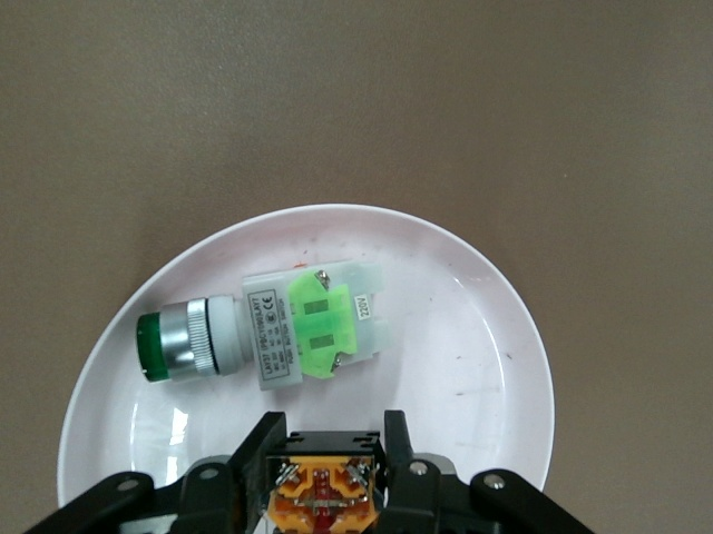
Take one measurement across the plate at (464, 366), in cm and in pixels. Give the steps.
Real size: about 16.9 cm
Opposite edges: (88, 358), (541, 342)
Apparent size = sqrt((541 - 88)^2 + (358 - 342)^2) = 453 px
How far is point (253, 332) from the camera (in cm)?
14.0
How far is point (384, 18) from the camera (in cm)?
16.8
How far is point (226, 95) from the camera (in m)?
0.155
